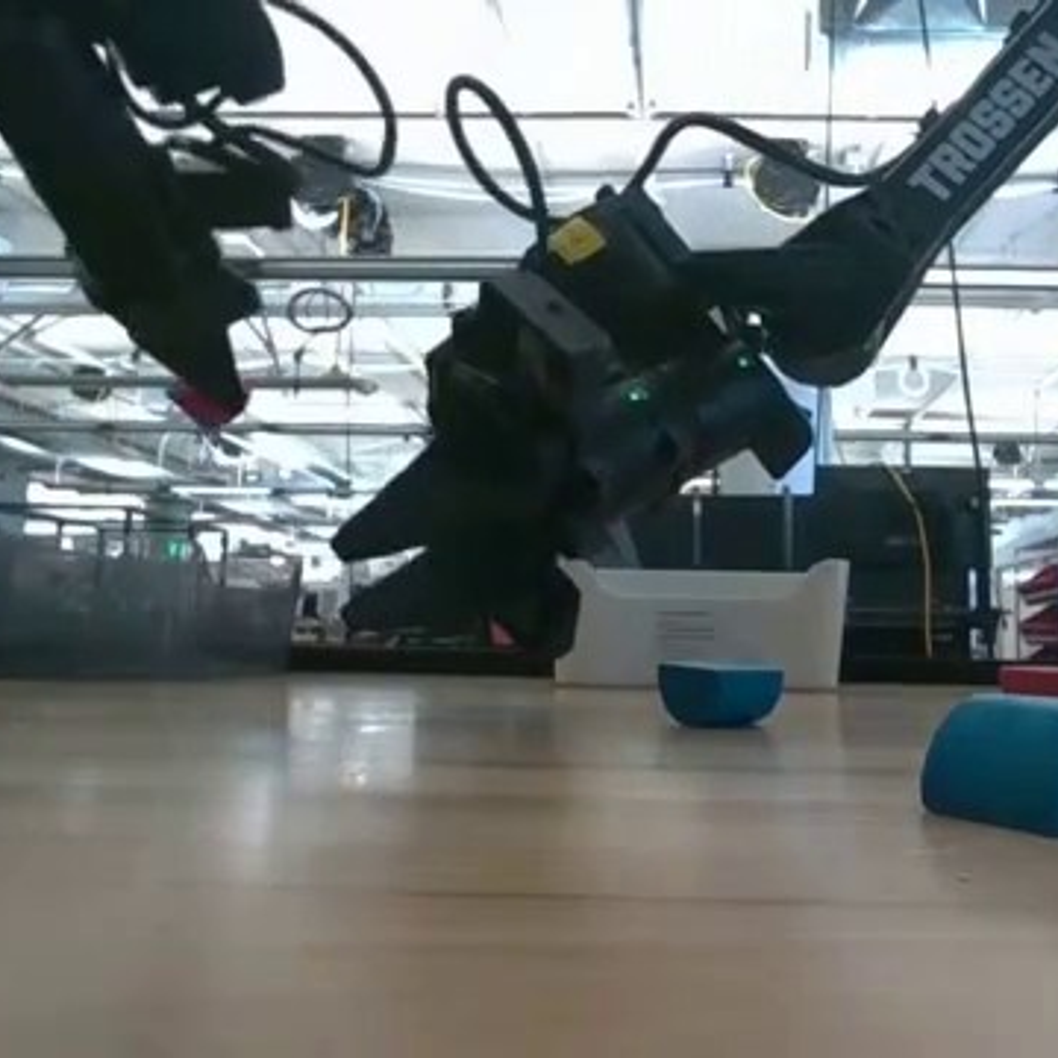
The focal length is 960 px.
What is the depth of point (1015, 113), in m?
0.420
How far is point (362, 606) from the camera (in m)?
0.370
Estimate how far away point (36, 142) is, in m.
0.440
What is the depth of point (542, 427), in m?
0.345
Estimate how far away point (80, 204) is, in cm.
45.9
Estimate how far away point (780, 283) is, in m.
0.400
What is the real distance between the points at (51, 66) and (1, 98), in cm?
2.7
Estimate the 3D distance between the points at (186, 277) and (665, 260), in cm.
22.5
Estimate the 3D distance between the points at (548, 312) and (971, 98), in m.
0.234
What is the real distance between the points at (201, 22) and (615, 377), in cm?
26.5
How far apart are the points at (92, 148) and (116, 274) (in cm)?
6.0
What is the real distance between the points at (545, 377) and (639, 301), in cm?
10.0
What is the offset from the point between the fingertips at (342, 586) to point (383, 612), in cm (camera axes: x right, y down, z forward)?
1.0, 1.1, 1.7
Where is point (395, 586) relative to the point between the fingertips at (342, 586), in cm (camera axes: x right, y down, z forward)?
1.2, 0.2, 2.6
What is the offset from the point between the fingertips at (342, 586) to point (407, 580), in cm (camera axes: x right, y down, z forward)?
1.6, -0.1, 3.0
